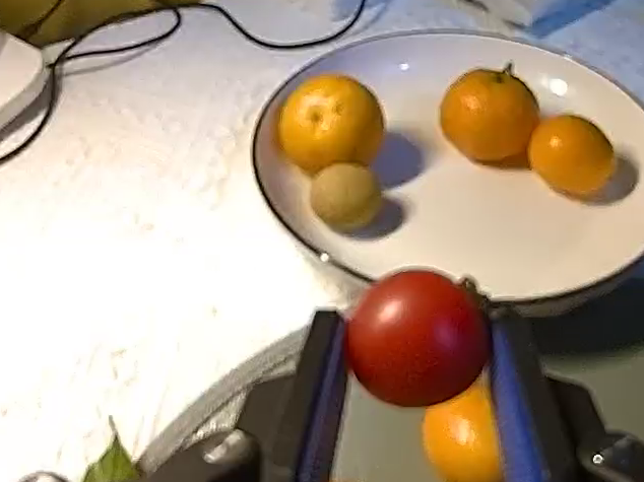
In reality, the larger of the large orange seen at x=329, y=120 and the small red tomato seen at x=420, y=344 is the large orange.
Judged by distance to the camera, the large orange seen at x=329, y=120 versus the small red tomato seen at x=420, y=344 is farther.
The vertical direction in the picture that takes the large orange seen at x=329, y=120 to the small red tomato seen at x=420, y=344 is down.
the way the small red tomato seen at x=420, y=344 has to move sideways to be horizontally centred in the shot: left.
